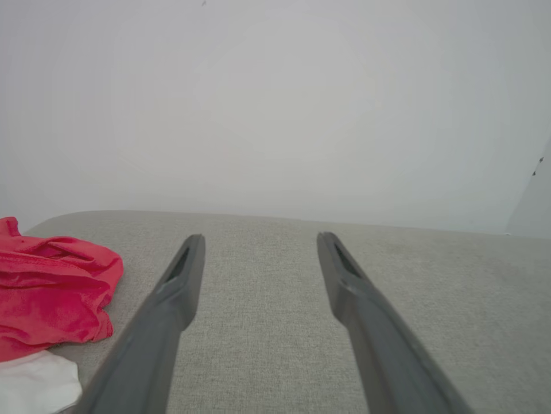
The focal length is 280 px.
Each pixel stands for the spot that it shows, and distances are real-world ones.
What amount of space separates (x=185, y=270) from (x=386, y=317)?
0.055 meters

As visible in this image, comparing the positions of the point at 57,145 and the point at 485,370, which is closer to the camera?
the point at 485,370

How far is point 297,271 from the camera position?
34.0cm

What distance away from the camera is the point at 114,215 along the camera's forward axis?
463mm

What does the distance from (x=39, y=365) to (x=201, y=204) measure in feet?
1.426

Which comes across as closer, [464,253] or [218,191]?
[464,253]

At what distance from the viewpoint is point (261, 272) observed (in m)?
0.336

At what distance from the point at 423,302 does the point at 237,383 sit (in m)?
0.204

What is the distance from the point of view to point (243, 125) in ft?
1.838

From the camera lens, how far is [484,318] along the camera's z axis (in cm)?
28.8

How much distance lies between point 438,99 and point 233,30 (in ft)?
1.410

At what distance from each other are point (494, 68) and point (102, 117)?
789 mm

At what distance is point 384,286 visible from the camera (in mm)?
322

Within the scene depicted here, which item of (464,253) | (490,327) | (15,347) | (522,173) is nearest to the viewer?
(15,347)

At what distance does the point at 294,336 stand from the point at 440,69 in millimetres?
578

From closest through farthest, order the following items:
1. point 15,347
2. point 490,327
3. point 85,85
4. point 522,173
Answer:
point 15,347 < point 490,327 < point 85,85 < point 522,173

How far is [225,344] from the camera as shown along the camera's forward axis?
0.251m

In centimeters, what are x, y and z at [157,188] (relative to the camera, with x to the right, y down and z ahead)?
(-25.6, -4.1, 60.3)

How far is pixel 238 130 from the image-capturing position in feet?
1.852

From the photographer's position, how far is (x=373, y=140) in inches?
23.90

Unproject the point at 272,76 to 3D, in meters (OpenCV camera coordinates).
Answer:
(-0.006, -0.246, 0.524)

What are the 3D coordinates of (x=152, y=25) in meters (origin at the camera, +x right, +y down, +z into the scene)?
(-0.212, -0.315, 0.464)

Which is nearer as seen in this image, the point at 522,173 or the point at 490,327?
the point at 490,327
